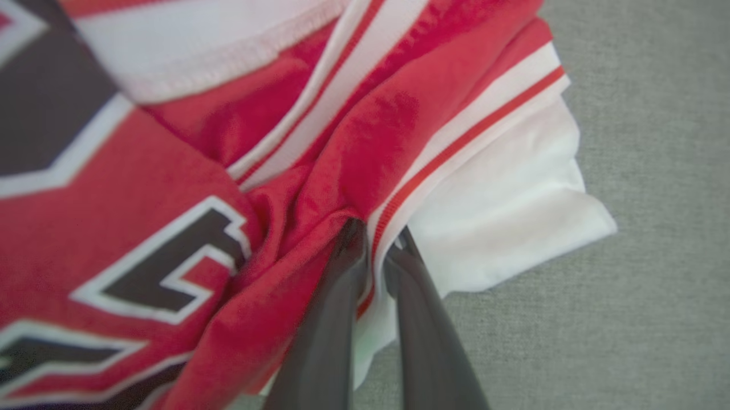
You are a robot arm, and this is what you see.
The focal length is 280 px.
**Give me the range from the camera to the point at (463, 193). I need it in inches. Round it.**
The point at (463, 193) sits about 4 inches away.

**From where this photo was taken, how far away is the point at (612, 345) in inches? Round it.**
Approximately 4 inches.

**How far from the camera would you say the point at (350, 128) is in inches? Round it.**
Its depth is about 3 inches.

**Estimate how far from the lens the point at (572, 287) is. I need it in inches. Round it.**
Depth: 4 inches.

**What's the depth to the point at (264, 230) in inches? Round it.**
Roughly 4 inches.

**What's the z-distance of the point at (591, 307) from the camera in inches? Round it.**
4 inches.

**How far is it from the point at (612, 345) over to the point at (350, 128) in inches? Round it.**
I'd say 5 inches.

